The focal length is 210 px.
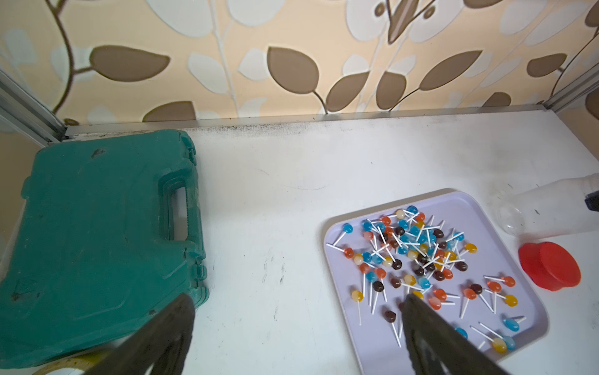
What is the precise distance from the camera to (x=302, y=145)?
410mm

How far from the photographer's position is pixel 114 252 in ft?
0.78

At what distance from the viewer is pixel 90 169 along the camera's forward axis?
0.28 meters

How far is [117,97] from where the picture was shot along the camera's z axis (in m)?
0.36

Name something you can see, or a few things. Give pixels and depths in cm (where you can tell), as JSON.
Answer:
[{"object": "jar", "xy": [548, 211]}, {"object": "green case", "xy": [91, 236], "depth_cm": 24.2}, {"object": "candies", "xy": [421, 257], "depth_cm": 33.0}]

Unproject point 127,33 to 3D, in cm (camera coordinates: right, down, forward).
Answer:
(-23.7, -19.8, 28.8)

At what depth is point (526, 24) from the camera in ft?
1.28

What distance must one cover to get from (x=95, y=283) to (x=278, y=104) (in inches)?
14.73

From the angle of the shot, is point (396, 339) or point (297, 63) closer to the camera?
point (396, 339)

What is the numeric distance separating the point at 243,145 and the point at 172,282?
0.24 meters

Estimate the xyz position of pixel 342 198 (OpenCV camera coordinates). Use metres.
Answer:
(0.076, 0.020, 0.370)

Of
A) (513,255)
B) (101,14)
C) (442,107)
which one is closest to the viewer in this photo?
(101,14)

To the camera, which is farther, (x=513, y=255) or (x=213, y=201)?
(x=513, y=255)

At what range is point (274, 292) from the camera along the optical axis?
0.29m

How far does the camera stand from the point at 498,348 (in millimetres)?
292

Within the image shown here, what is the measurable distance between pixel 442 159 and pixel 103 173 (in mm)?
590

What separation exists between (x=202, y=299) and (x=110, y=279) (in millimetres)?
97

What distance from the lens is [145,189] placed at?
0.907 feet
